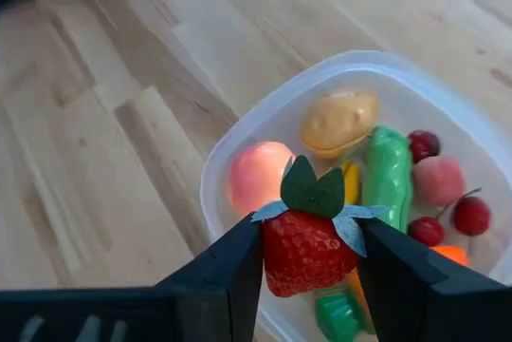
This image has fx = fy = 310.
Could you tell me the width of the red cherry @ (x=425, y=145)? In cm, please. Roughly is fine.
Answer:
2 centimeters, roughly.
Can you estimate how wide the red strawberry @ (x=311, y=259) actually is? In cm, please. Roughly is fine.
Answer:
Roughly 2 centimeters.
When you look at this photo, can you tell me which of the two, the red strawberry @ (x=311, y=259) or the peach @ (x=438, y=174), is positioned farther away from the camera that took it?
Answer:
the peach
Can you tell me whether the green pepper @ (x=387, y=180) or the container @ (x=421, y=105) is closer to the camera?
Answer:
It looks like the green pepper is nearer.
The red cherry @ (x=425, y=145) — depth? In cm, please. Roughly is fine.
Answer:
Roughly 20 centimeters from the viewpoint.
